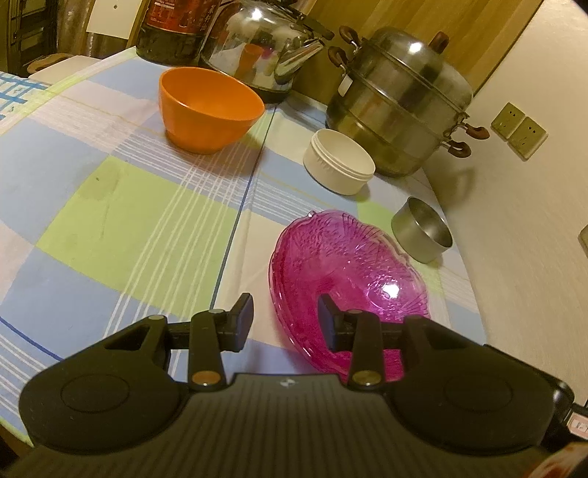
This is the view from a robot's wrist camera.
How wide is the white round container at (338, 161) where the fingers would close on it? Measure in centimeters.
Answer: Around 10.8 centimeters, I'd say.
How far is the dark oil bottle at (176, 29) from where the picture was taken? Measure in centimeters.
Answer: The dark oil bottle at (176, 29) sits about 40.4 centimeters away.
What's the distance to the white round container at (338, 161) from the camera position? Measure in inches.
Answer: 15.1 inches, roughly.
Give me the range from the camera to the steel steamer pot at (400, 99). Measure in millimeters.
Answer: Its depth is about 424 millimeters.
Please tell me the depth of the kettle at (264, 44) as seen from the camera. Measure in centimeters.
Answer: I'd say 43.1 centimeters.
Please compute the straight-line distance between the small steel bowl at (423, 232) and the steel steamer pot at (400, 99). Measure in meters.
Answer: Straight line: 0.244 meters.
